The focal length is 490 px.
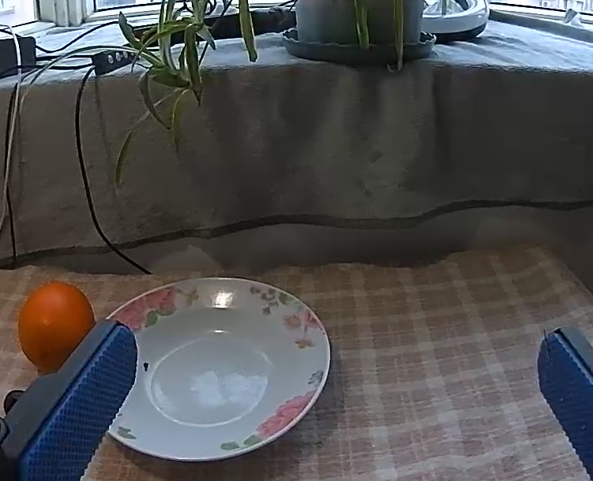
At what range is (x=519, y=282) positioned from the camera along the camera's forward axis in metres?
0.433

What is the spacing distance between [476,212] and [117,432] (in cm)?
39.7

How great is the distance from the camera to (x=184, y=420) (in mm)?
311

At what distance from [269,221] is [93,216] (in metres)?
0.181

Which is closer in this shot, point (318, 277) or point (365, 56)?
point (365, 56)

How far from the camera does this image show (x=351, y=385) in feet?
1.129

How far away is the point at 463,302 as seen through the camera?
41.6 cm

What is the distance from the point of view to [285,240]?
1.616 ft

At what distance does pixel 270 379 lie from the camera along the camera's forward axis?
34.2 cm

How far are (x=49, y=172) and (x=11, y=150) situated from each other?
4.8cm

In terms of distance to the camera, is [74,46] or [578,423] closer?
[578,423]

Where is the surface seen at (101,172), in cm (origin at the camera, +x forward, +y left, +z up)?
(44.3, 19.0, 6.2)

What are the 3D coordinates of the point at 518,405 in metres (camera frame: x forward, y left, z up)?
(0.307, -0.154, -0.122)

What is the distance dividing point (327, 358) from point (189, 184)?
0.222 metres

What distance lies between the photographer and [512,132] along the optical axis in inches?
17.03

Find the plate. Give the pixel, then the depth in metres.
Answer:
(221,371), 0.354 metres

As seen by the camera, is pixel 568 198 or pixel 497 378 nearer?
pixel 497 378

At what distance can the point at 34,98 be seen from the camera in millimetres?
402
